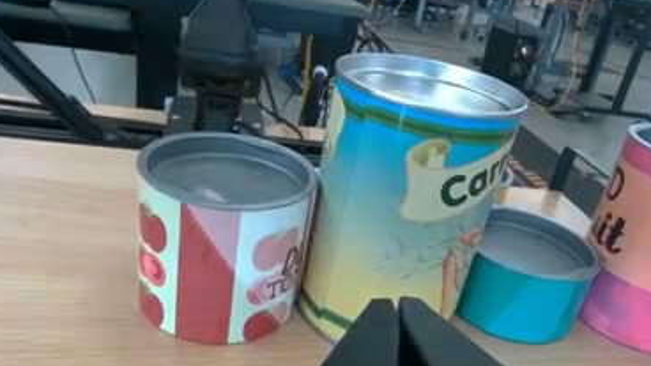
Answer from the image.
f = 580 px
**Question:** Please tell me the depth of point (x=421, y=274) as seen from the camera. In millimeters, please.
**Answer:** 199 mm

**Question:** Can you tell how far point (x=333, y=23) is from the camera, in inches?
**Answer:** 47.5 in

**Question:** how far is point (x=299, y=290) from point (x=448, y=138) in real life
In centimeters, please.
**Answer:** 9.3 cm

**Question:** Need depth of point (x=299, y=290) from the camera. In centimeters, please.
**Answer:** 23.2 cm

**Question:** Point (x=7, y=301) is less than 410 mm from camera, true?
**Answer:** yes

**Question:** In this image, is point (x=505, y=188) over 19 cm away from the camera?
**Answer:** yes

